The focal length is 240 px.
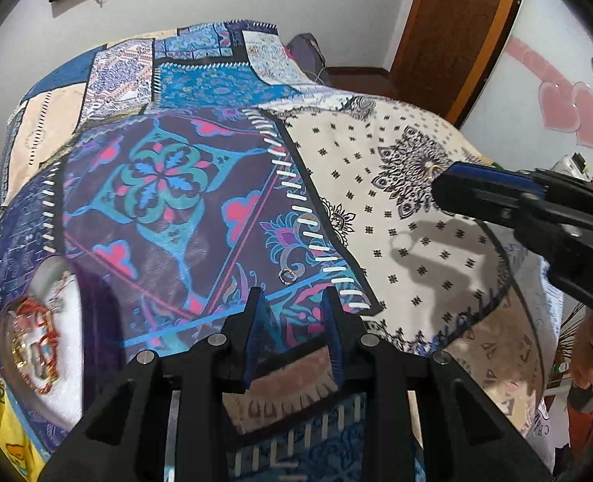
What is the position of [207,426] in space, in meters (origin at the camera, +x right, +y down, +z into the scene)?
(-0.022, 0.046, 0.043)

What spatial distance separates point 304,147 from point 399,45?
2.08 metres

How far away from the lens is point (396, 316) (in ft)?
0.48

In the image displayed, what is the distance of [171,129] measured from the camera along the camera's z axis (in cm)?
16.8

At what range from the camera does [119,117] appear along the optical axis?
20.8 cm

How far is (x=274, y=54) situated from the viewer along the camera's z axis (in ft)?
1.58

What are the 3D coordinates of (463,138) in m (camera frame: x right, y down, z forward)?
(0.232, -0.140, 0.253)

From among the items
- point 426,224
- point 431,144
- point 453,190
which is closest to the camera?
point 453,190

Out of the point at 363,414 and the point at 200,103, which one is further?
the point at 200,103

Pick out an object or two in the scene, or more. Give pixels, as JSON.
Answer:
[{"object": "wooden door", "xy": [451, 40]}, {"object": "small silver ring", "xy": [287, 275]}]

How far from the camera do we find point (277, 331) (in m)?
0.13

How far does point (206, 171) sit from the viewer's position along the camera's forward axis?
0.16 metres

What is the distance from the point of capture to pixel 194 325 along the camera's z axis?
12.1 cm

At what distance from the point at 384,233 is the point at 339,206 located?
0.134 feet

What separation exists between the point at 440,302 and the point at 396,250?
0.05 meters

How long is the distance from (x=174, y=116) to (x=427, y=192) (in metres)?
0.23

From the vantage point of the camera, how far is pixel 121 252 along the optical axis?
0.416 ft

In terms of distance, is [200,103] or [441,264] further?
[200,103]
